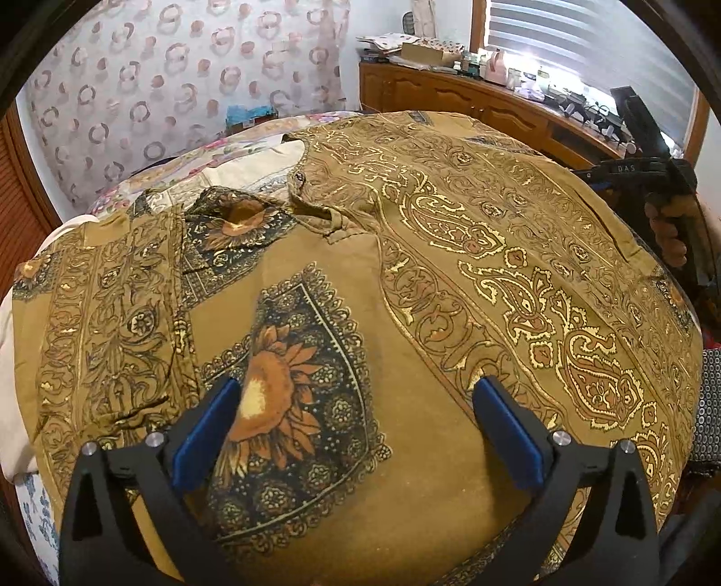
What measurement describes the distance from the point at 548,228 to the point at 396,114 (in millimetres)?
260

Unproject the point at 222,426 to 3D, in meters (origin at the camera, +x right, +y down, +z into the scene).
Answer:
(-0.047, 0.043, 0.080)

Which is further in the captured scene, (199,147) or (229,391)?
(199,147)

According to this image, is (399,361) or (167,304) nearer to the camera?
(399,361)

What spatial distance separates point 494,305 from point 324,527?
0.123m

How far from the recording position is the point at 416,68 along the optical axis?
1.209 m

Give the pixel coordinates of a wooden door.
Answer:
(18, 199)

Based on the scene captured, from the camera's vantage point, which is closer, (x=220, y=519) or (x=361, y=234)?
(x=220, y=519)

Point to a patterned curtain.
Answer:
(180, 90)

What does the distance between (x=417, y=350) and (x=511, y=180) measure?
20.8 centimetres

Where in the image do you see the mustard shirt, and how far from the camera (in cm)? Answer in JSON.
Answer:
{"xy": [451, 280], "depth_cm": 13.8}

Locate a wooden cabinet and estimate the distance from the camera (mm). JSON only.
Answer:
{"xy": [451, 97], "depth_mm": 1152}

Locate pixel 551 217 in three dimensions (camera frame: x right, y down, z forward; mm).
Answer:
(163, -69, 184)

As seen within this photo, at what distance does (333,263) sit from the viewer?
0.126 m

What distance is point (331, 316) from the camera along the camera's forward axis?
4.22 inches

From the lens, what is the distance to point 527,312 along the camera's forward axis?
0.422 ft

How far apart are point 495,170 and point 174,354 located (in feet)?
0.973

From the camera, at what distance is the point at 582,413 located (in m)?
0.091

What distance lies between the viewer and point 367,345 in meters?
0.108

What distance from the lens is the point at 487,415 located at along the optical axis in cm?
8.7

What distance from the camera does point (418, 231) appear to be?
161 mm
